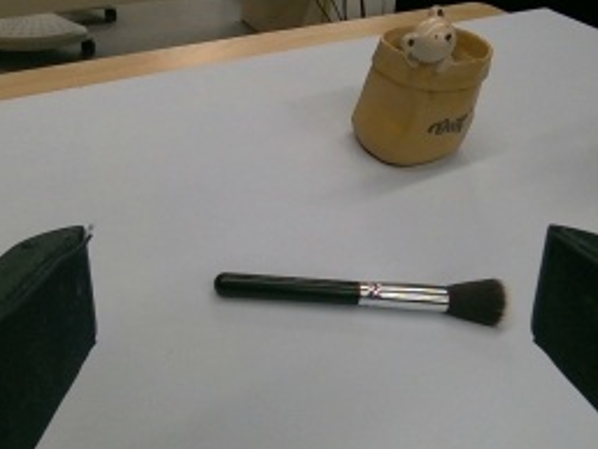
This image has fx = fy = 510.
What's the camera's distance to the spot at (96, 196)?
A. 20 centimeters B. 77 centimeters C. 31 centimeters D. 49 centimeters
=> C. 31 centimeters
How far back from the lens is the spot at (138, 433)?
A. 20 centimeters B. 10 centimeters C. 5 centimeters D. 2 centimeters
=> A. 20 centimeters
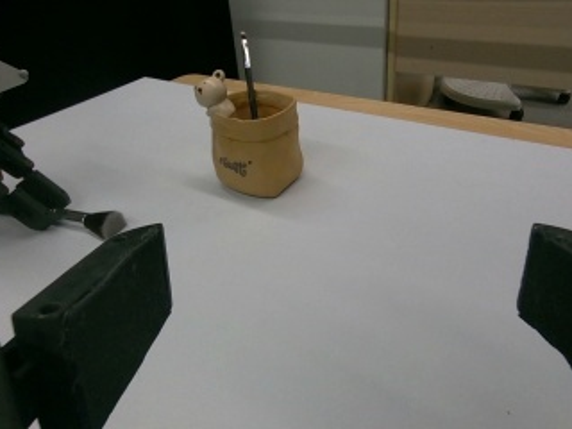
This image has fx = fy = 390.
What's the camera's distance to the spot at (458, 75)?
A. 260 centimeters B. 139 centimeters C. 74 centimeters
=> B. 139 centimeters
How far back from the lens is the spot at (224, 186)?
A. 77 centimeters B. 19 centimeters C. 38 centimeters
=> C. 38 centimeters
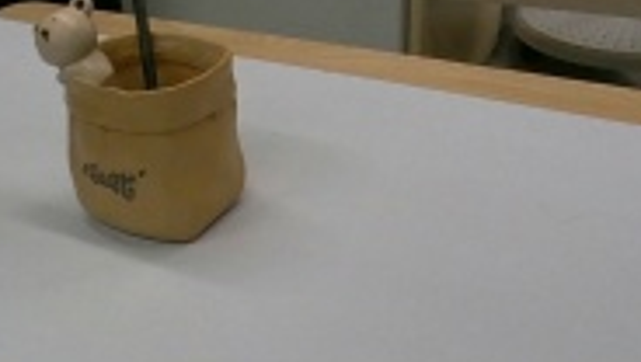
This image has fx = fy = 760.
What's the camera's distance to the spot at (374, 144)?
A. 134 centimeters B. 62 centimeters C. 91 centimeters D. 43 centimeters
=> D. 43 centimeters
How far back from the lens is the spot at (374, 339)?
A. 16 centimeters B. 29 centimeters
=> B. 29 centimeters
